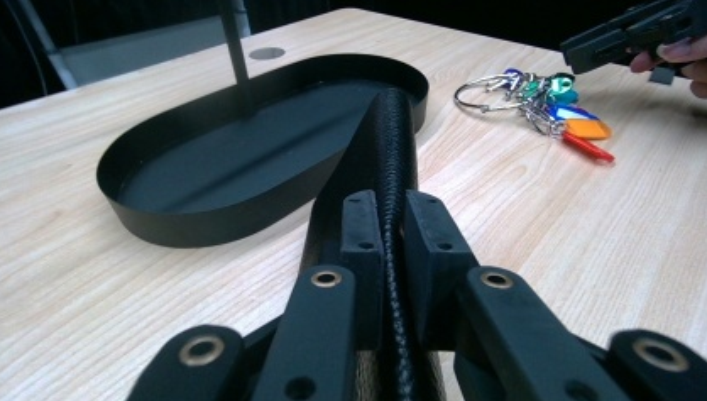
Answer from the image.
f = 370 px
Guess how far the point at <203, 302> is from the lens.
20.6 centimeters
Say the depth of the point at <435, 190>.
27.5 centimeters
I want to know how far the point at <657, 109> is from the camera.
36.1 centimeters
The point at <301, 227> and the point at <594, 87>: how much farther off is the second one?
15.2 centimeters
